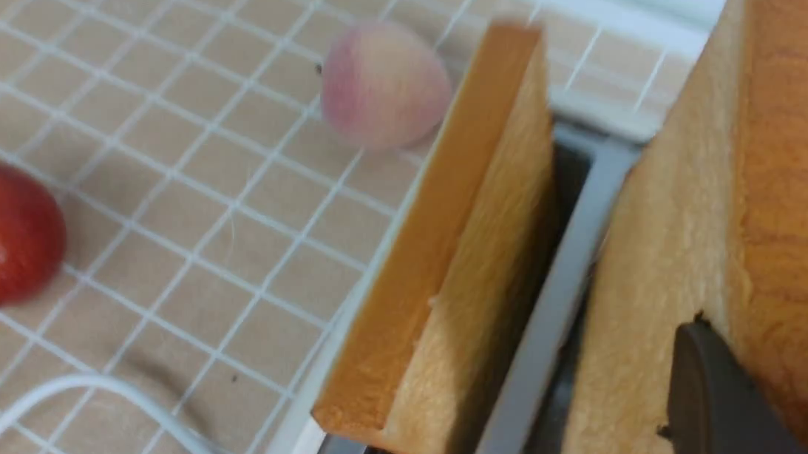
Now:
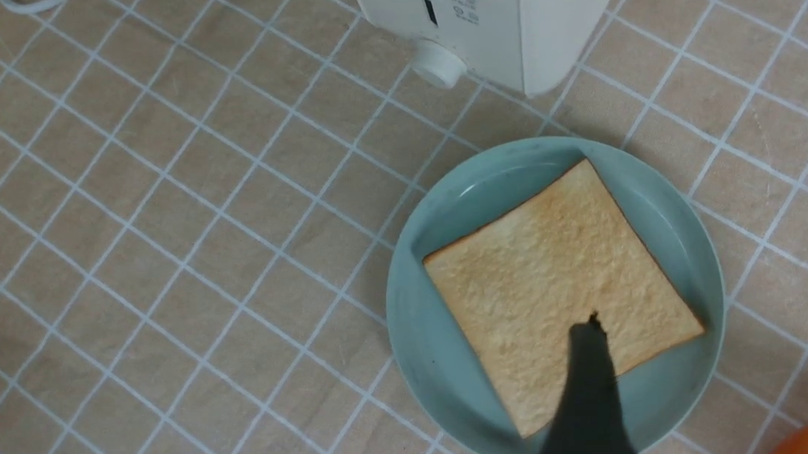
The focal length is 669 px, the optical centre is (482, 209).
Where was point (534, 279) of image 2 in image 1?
out of view
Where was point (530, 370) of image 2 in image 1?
out of view
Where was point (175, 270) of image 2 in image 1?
out of view
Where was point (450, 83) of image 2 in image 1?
out of view
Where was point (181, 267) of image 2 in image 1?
out of view
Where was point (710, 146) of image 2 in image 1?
out of view
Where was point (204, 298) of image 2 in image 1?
out of view
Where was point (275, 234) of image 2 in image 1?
out of view
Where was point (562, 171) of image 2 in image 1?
out of view
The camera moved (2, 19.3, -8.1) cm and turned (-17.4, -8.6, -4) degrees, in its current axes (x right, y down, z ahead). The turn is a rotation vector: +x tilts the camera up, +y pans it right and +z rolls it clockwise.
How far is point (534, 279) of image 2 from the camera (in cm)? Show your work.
Same point in image 1: out of view, so can't triangulate
Depth by eye ≈ 36.6 cm
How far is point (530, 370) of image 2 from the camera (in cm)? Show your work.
Same point in image 1: out of view, so can't triangulate
Depth by eye ≈ 35.9 cm
